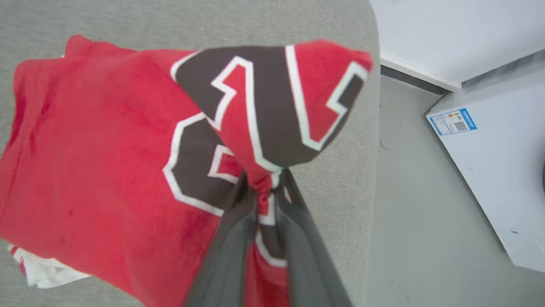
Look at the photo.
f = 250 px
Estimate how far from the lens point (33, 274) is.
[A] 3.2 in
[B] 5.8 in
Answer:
B
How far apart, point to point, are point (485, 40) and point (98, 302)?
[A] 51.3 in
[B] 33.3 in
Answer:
B
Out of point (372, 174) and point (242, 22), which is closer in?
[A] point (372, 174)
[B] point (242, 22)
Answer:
B
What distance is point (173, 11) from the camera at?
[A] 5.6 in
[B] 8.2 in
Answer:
B
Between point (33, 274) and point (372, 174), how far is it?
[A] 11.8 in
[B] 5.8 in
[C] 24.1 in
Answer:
A
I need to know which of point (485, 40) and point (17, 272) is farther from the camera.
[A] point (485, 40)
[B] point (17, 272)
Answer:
A
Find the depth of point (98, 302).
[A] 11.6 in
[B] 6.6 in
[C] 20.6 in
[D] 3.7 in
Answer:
B
